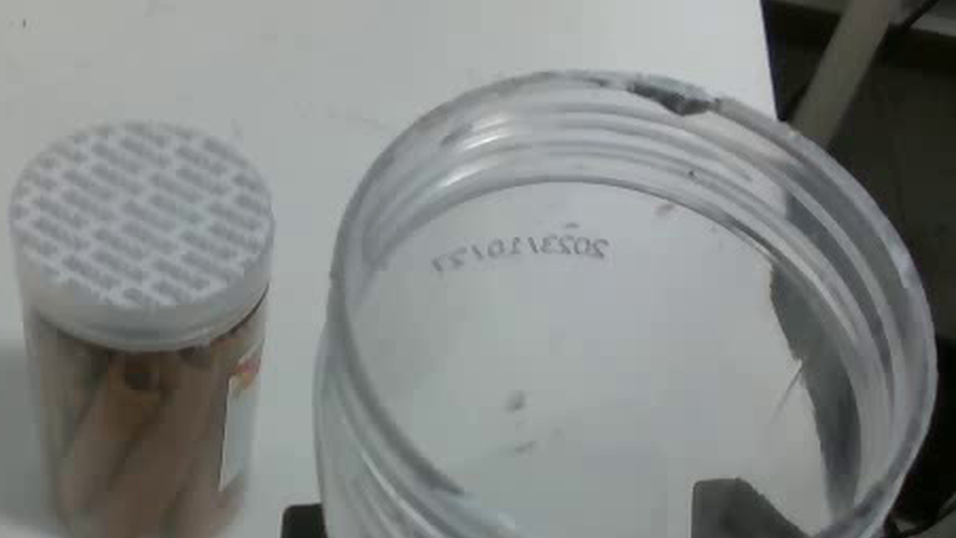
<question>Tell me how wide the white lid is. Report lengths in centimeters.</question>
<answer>6.1</answer>
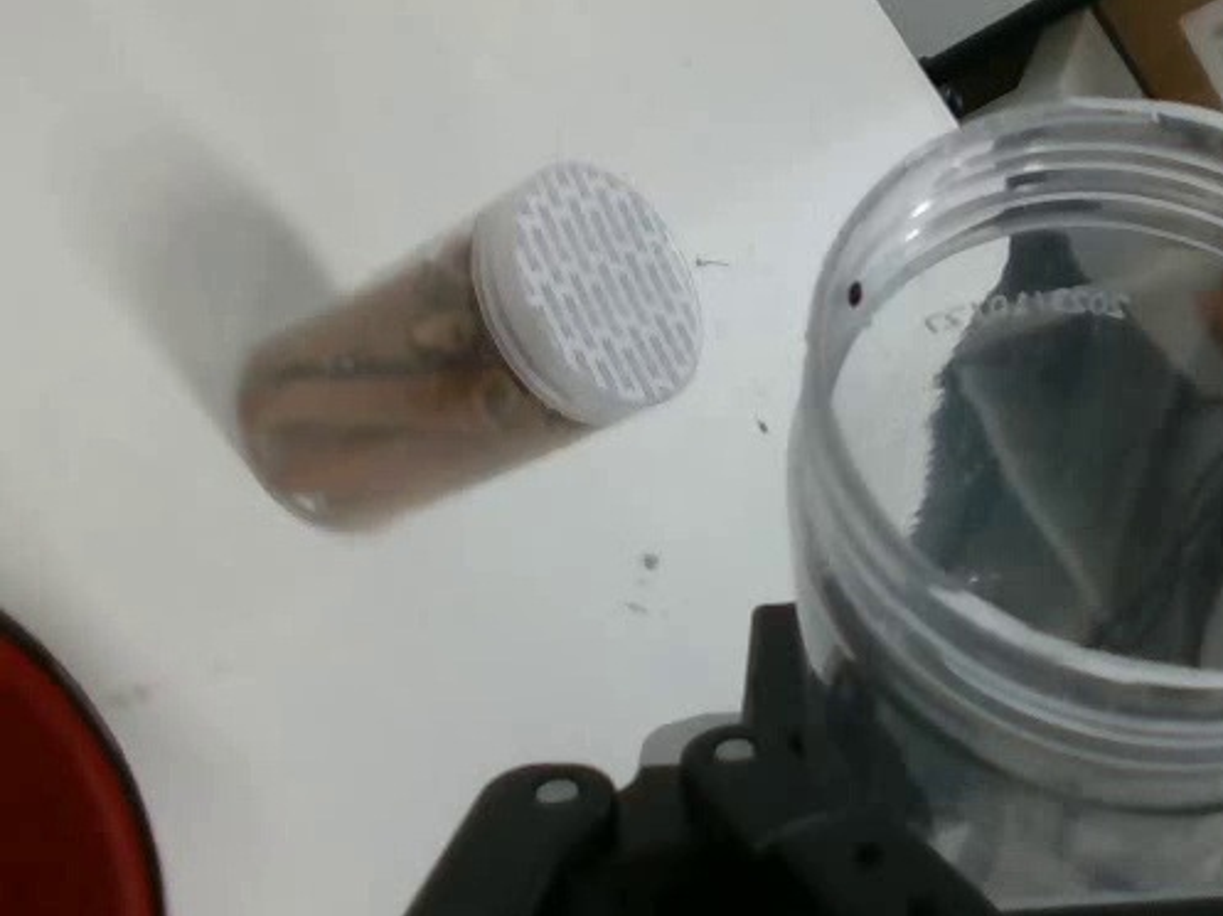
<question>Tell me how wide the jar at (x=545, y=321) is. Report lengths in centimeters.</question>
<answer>5.9</answer>
